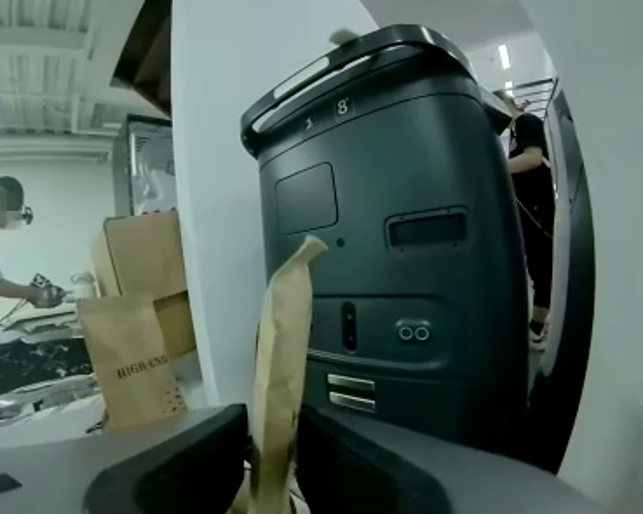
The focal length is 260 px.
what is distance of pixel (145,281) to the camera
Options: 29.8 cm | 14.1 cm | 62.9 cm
62.9 cm
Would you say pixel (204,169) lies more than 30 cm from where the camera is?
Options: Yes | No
Yes
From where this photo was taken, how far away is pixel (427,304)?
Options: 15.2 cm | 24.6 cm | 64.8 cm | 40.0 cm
40.0 cm
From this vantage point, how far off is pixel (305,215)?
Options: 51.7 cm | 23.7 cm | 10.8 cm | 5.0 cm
51.7 cm
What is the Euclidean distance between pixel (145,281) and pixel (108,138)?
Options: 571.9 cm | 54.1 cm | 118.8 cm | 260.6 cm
260.6 cm
